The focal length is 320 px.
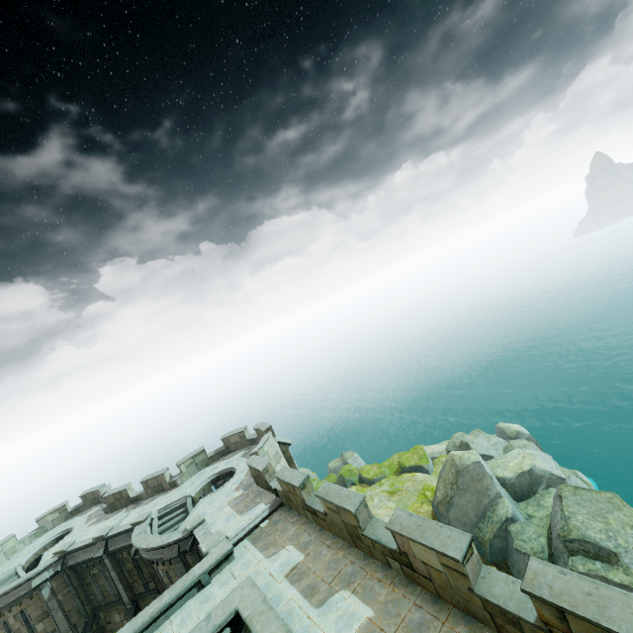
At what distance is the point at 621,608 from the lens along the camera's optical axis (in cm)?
493

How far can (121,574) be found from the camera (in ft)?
68.3

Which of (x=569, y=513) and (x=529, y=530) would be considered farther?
(x=529, y=530)

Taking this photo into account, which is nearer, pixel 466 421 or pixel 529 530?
pixel 529 530

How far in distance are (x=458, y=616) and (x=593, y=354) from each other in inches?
3154

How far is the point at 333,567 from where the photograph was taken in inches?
418

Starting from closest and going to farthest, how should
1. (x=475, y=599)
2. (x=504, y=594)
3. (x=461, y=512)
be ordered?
(x=504, y=594) < (x=475, y=599) < (x=461, y=512)

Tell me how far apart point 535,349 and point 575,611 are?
88.8 meters

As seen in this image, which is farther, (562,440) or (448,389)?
(448,389)

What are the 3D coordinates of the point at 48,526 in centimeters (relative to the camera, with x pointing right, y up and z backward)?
(-2354, -1849, -2784)

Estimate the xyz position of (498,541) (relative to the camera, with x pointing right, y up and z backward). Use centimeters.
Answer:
(1141, -1406, -1978)

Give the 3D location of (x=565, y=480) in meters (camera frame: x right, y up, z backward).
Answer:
(17.51, -11.52, -22.28)

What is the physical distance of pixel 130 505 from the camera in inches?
971

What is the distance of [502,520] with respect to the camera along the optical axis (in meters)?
20.0

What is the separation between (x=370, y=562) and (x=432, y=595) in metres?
2.36

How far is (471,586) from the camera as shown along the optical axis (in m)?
7.03

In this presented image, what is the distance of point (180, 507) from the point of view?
21047 millimetres

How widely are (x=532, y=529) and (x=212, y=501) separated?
63.1ft

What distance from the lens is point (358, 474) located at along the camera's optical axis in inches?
1241

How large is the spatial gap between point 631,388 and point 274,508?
54163 mm

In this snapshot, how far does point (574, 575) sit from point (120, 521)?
2667 centimetres

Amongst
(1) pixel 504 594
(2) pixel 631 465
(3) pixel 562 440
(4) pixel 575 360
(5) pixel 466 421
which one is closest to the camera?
(1) pixel 504 594

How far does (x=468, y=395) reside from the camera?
68062 millimetres
